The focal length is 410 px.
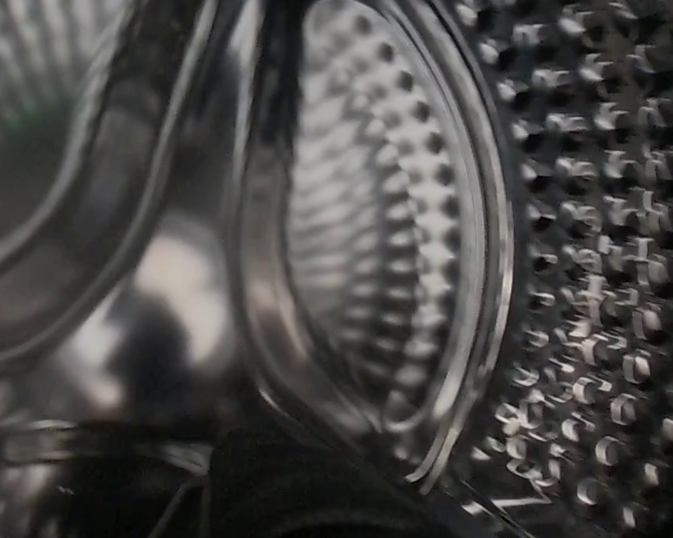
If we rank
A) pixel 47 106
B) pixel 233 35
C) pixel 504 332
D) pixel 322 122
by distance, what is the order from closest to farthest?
1. pixel 47 106
2. pixel 233 35
3. pixel 322 122
4. pixel 504 332

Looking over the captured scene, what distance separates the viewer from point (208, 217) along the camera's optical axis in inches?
6.67

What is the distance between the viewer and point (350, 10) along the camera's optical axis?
219 millimetres

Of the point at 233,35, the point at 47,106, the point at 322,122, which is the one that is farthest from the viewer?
the point at 322,122

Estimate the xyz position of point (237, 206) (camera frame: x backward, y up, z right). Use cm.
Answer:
(-17.7, 2.8, -4.4)

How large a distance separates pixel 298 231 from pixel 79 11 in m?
0.154

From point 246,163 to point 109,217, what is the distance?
2.64 inches

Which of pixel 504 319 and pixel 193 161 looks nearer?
pixel 193 161

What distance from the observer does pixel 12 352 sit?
13.7 cm

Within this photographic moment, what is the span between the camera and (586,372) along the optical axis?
252mm

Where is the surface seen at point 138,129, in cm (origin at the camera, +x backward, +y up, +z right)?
(-15.2, 6.1, -8.1)

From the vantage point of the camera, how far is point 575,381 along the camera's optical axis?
256 millimetres

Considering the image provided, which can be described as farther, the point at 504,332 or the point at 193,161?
the point at 504,332

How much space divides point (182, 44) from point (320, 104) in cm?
8.1

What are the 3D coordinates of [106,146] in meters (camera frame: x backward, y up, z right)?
(-0.145, 0.053, -0.093)

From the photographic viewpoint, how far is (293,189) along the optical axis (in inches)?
7.90

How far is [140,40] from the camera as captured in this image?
0.154 m

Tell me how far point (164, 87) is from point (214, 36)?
3.7 cm

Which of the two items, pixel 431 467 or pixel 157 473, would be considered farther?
pixel 431 467

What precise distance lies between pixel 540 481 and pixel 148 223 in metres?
0.292

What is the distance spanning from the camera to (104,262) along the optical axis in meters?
0.148

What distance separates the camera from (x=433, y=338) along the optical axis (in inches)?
11.91

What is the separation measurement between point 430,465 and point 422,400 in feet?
0.187
